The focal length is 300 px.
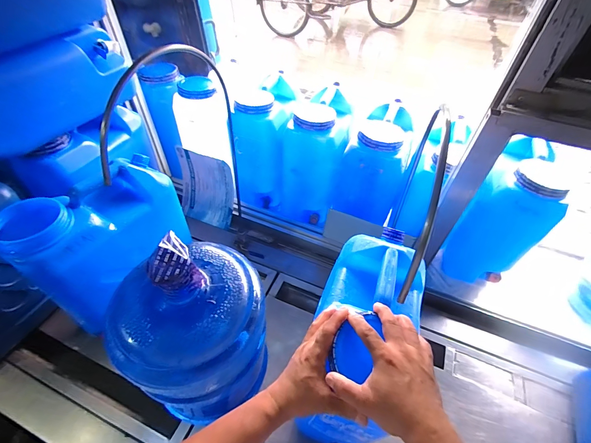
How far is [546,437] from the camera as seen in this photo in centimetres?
70.8

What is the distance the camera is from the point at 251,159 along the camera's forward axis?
3.404 ft

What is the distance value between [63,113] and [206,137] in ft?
1.355

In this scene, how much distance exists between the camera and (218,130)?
1052 millimetres

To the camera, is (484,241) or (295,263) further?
(295,263)

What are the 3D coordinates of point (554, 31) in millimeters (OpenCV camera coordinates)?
(380, -279, 426)

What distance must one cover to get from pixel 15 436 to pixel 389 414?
54.42 inches

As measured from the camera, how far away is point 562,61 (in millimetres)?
447

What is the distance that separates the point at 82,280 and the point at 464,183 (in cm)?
79.3

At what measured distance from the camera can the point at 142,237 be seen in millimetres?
682

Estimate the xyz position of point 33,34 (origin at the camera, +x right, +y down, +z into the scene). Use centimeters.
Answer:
(-69.1, -49.4, 79.8)

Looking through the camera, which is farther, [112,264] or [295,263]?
[295,263]

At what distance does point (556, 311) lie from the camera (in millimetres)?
1059

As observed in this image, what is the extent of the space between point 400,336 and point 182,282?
30.9 centimetres

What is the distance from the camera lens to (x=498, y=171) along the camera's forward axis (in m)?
0.809

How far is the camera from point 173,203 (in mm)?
739

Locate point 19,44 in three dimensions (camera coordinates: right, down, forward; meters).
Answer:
(-0.679, -0.436, 0.745)

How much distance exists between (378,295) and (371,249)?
0.096 m

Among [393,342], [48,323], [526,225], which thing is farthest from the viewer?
[48,323]

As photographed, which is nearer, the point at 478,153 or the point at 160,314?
the point at 160,314

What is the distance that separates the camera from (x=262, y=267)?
3.303 feet

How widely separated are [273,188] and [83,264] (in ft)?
2.183

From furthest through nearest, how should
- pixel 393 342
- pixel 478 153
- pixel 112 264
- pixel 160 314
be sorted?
pixel 112 264 > pixel 478 153 > pixel 160 314 > pixel 393 342
